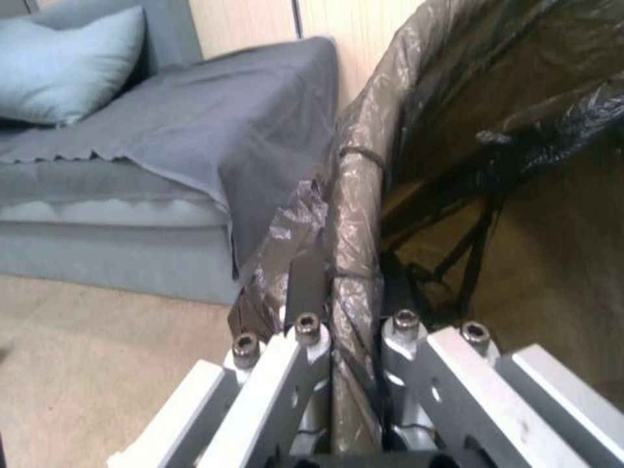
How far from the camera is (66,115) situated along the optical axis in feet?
3.180

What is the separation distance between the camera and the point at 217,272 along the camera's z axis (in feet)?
2.258

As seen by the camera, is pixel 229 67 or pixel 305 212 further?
pixel 229 67

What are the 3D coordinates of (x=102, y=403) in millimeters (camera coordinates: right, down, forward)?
(-399, 237, 609)

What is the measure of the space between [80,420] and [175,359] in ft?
0.591

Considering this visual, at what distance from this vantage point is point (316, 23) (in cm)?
116.2

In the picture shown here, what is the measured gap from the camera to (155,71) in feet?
4.253

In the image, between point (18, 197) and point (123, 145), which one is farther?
point (18, 197)

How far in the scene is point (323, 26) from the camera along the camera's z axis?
1156 millimetres

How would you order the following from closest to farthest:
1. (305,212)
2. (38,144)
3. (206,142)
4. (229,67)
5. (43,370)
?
(305,212), (206,142), (43,370), (38,144), (229,67)

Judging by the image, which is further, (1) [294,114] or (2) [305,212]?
(1) [294,114]

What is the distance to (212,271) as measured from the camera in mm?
695

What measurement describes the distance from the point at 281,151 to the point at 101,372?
0.519 m

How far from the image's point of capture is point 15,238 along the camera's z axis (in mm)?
949

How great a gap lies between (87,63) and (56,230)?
47.2 cm

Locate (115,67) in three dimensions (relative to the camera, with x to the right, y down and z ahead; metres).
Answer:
(-0.686, -0.453, 1.115)

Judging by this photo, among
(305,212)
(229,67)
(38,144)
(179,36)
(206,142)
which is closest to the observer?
(305,212)

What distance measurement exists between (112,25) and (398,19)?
3.352 ft

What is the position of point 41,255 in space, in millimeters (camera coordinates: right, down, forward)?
(-800, 36, 945)

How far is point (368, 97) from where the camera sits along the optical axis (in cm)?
13.5

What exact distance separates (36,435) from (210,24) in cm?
115.7

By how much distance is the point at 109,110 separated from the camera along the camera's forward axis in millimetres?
979

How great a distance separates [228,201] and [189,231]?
15.0cm
